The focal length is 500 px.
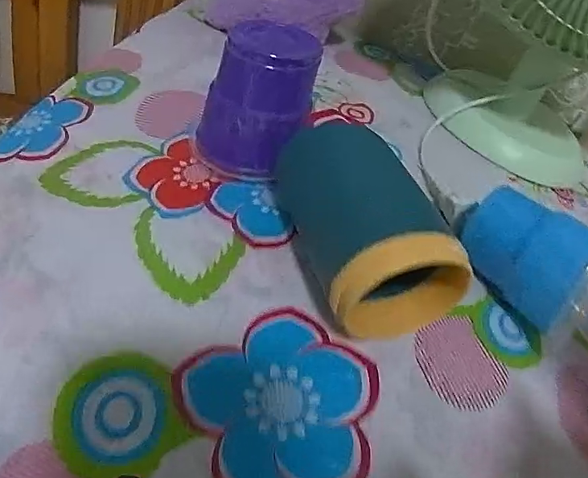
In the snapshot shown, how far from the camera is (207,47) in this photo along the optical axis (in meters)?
0.406

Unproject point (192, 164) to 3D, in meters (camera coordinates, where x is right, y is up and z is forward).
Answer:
(-0.060, 0.045, 0.287)

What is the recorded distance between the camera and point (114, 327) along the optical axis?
199 millimetres

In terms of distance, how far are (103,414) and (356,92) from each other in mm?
326

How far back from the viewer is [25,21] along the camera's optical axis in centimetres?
51.2

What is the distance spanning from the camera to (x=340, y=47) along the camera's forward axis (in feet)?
1.555

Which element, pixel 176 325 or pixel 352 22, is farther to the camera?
pixel 352 22

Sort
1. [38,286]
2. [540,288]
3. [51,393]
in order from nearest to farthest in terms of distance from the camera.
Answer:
[51,393] < [38,286] < [540,288]

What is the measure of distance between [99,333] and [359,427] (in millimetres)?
116

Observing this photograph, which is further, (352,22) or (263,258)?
(352,22)

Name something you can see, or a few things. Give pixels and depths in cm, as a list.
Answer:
- purple cup (261,108): 25.6 cm
- blue cup (538,261): 22.9 cm

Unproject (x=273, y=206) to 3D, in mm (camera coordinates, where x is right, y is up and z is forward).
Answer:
(-11, 18, 275)

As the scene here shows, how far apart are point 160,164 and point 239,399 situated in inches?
6.00

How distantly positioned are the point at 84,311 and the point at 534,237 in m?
0.218

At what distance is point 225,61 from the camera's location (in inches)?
9.89

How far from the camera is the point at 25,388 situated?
0.169m

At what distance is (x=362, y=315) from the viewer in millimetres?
229

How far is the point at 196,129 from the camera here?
292mm
